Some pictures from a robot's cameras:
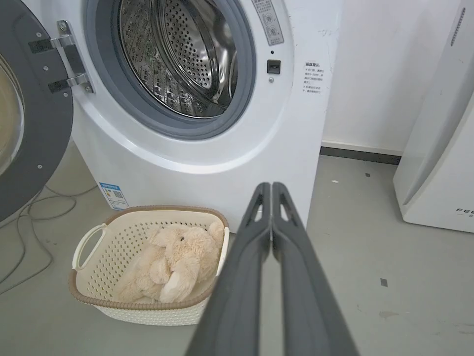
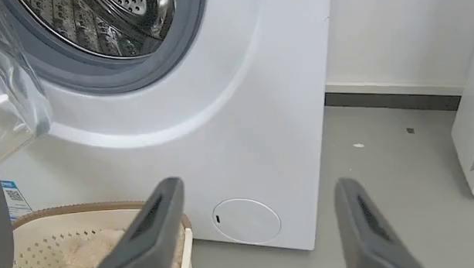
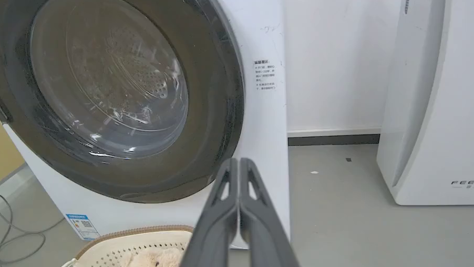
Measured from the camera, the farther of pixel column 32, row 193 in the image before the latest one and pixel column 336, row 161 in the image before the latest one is pixel column 336, row 161 in the image before the latest one.
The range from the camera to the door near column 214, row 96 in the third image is 0.40 m.
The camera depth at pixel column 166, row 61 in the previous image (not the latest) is 0.49 m.
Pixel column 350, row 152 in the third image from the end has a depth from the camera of 0.96 m.
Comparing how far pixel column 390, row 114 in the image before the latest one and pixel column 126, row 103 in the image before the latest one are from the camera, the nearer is pixel column 126, row 103 in the image before the latest one.
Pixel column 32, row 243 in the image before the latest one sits 0.60 m from the camera.
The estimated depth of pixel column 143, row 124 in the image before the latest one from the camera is 0.56 m.
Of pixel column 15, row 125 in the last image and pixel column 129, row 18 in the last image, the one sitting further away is pixel column 15, row 125 in the last image.
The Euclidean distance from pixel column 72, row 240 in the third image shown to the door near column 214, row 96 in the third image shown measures 0.74 m.
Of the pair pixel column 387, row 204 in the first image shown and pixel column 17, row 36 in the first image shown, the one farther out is pixel column 387, row 204 in the first image shown.
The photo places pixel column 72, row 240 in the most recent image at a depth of 0.79 m.
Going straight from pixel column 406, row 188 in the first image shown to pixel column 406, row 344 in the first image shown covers 0.43 m.
